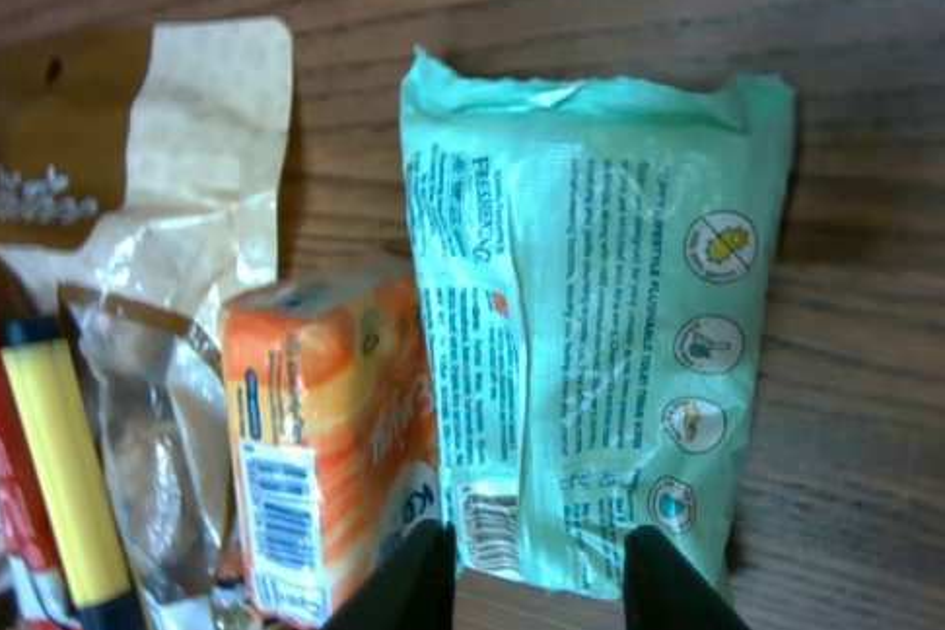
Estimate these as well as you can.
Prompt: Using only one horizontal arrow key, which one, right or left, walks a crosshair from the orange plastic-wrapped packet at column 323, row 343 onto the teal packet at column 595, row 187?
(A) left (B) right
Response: B

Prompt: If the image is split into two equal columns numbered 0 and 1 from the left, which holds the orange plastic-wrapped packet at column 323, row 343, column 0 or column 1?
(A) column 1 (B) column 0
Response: B

